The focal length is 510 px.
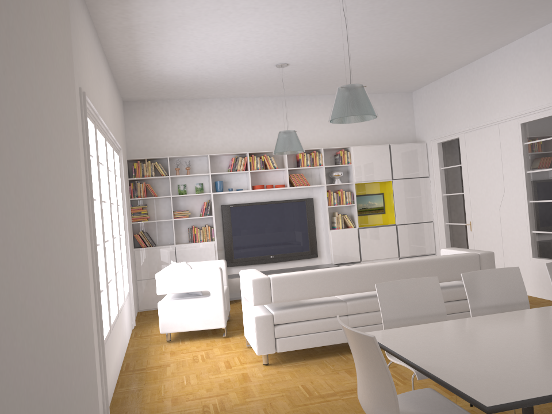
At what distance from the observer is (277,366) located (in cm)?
486

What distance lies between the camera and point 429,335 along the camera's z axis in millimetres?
2853

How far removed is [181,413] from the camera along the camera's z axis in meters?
3.92

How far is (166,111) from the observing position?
880 cm

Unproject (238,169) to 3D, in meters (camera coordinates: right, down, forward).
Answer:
(-0.63, -0.65, 8.73)

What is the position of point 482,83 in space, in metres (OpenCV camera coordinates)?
(3.13, -1.87, 7.65)

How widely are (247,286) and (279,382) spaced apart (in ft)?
3.34

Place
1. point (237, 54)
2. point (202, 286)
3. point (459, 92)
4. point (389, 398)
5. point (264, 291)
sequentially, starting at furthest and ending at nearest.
1. point (459, 92)
2. point (237, 54)
3. point (202, 286)
4. point (264, 291)
5. point (389, 398)

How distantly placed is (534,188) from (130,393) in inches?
221

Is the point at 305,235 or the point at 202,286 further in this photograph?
the point at 305,235

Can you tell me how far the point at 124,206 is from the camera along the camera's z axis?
23.2 feet

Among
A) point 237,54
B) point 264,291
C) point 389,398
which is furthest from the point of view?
point 237,54

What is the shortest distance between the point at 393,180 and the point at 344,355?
4884 mm

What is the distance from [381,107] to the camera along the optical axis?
31.6 ft

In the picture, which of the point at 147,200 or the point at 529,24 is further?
the point at 147,200

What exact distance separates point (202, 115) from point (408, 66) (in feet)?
11.7

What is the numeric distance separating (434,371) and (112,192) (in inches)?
190

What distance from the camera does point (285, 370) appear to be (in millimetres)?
4735

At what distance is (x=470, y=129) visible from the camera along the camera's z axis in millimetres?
7986

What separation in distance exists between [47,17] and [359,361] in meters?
2.00

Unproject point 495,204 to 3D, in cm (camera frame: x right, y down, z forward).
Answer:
(329, -3, 759)

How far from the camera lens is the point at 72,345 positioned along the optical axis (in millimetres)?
1961
